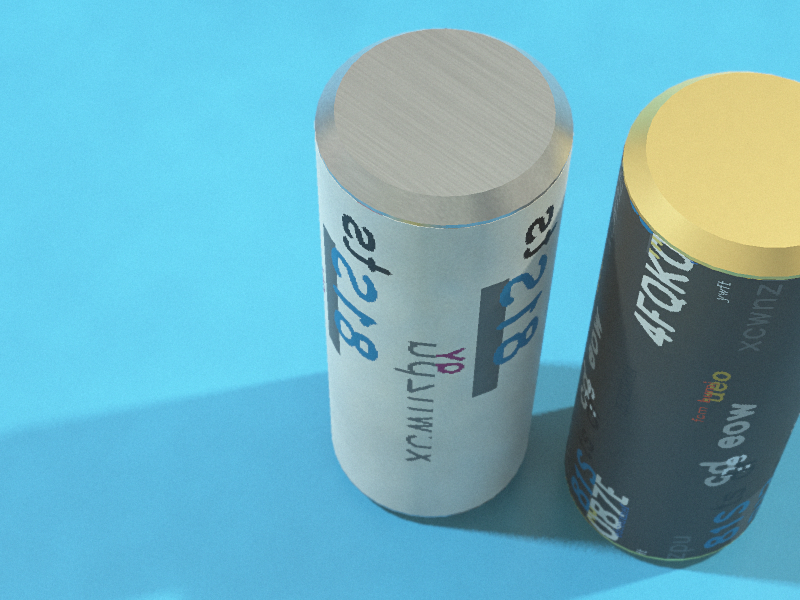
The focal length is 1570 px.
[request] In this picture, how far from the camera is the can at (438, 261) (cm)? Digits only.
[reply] 31.7
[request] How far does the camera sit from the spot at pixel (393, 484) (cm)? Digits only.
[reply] 40.0
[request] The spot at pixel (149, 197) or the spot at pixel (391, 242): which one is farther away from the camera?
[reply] spot at pixel (149, 197)
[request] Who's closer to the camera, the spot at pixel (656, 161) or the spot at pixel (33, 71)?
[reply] spot at pixel (656, 161)
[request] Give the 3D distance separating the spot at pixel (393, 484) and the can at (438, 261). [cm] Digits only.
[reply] 9.9
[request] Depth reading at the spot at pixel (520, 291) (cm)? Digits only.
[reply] 33.6
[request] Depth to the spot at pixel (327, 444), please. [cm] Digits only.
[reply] 42.8
